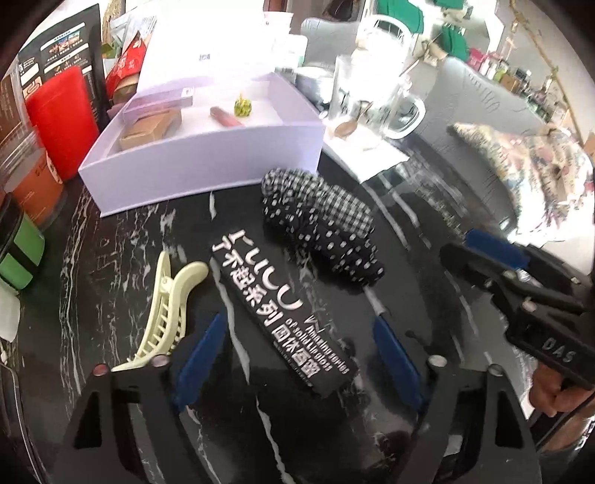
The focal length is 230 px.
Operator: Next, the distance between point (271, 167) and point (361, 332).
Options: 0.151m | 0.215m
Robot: 0.151m
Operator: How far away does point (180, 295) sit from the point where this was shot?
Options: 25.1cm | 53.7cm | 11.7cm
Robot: 11.7cm
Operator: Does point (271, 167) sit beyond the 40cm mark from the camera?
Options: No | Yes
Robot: No
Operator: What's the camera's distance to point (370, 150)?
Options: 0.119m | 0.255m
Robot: 0.255m
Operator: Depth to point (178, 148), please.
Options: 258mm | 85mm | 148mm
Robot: 148mm
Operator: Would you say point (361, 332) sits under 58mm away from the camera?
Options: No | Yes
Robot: No
